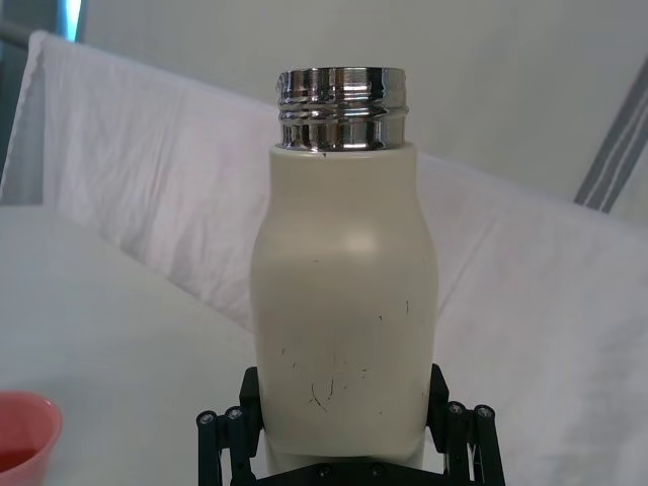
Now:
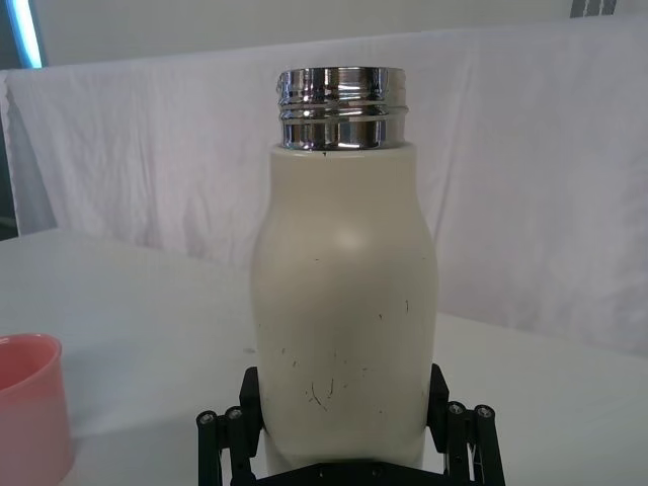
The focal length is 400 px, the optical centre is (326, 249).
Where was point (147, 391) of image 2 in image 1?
[115, 453]
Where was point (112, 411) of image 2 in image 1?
[76, 472]
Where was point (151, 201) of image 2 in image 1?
[151, 212]
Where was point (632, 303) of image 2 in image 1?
[574, 467]
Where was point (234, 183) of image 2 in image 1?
[242, 228]
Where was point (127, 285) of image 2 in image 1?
[108, 303]
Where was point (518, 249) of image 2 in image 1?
[489, 386]
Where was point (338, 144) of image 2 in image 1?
moved
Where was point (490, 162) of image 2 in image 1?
[488, 302]
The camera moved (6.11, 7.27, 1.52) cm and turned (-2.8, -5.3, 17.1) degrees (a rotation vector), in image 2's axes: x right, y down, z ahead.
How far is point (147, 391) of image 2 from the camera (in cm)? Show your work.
Same point in image 1: (115, 453)
Lens distortion: small
With the camera's turn undone = (115, 453) rotated by (2.8, 5.3, -17.1) degrees = (225, 467)
Disparity in x = 225 - 147 = 78 px
Pixels from centre = 225 - 326 = -101 px
Depth = (focal length × move right - pixels from centre × move ahead) / disparity = (400 × 6.11 - (-101) × 1.52) / 78 = (2444 - (-153.52)) / 78 = 2597.52 / 78 = 33.3 cm
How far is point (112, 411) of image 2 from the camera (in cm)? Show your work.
Same point in image 1: (76, 472)
Lens distortion: small
With the camera's turn undone = (76, 472) rotated by (2.8, 5.3, -17.1) degrees = (197, 492)
Disparity in x = 197 - 112 = 85 px
Pixels from centre = 197 - 326 = -129 px
Depth = (focal length × move right - pixels from centre × move ahead) / disparity = (400 × 6.11 - (-129) × 1.52) / 85 = (2444 - (-196.08)) / 85 = 2640.08 / 85 = 31.1 cm
